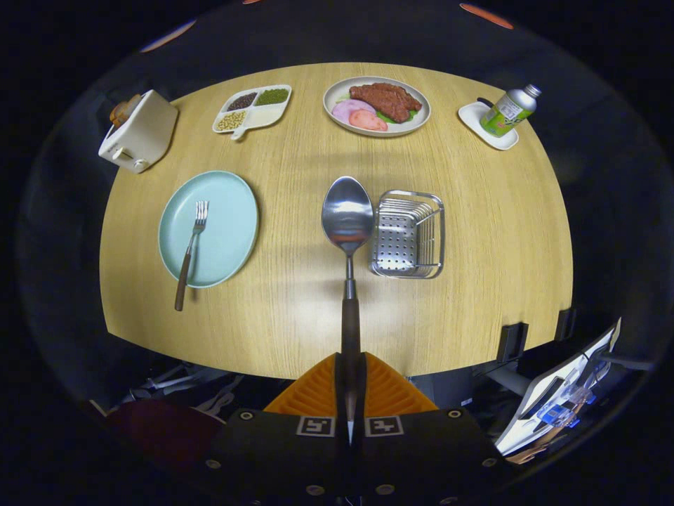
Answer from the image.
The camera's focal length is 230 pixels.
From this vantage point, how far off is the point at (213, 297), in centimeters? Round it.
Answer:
Roughly 34 cm.
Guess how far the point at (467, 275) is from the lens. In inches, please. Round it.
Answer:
About 13 in.
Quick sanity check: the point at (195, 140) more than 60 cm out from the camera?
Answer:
No.
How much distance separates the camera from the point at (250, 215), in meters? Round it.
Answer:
Roughly 0.33 m from the viewpoint.
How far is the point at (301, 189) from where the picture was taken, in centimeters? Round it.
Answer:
Estimated at 35 cm.
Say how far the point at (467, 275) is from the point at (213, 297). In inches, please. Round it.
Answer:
That's roughly 16 in.
